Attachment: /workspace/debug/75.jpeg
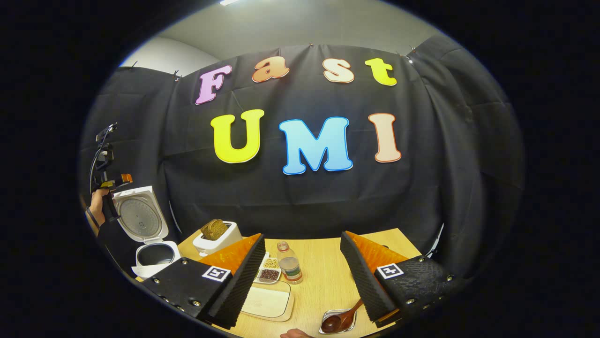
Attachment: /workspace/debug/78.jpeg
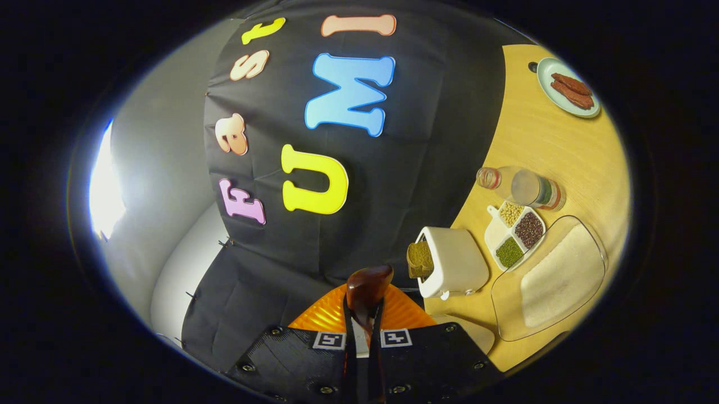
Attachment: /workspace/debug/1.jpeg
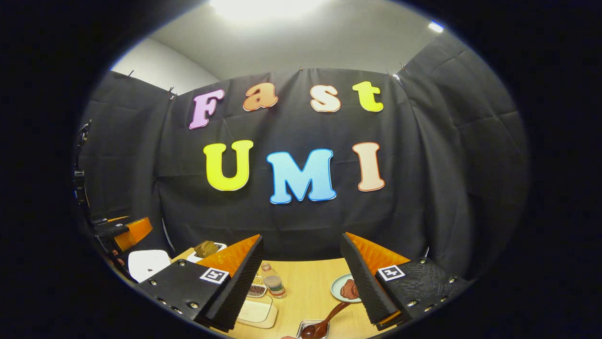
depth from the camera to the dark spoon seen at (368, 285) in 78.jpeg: 9.1 centimeters
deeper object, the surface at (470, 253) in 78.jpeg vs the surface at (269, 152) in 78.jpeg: The surface at (269, 152) in 78.jpeg
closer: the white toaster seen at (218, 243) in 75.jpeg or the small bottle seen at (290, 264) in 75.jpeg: The small bottle
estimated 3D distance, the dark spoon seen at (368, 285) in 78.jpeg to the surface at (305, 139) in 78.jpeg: 66.5 centimeters
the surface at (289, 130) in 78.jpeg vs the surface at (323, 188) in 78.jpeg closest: The surface at (289, 130) in 78.jpeg
